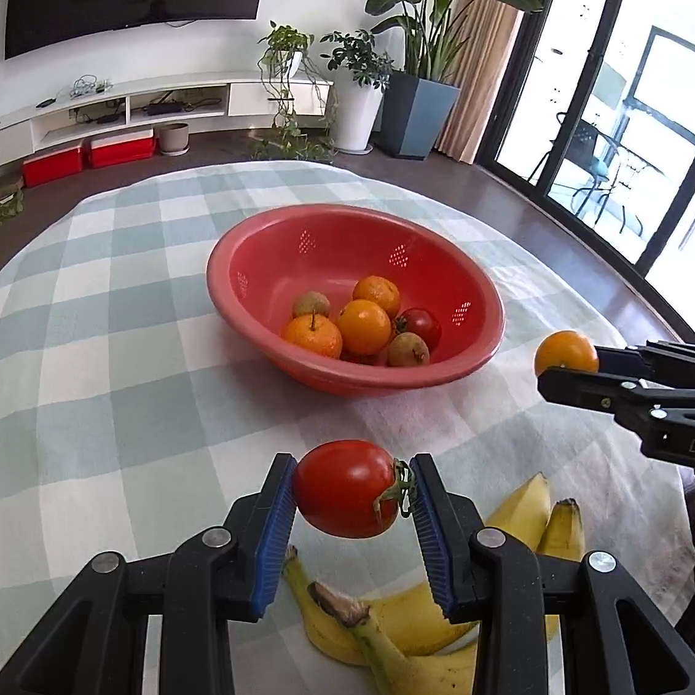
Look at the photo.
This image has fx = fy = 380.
Quick check: width of the red tomato? Measure in centimeters. Digits only.
3.2
Need depth of the checked tablecloth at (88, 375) from the camera. Measure in centimeters. Digits only.
20.8
Please compute the straight-line distance between the red bowl at (266, 345) and the checked tablecloth. Measure in centimeters. Digits only.
13.8
Which of the red bowl and the red tomato is at the greater distance from the camera?
red bowl
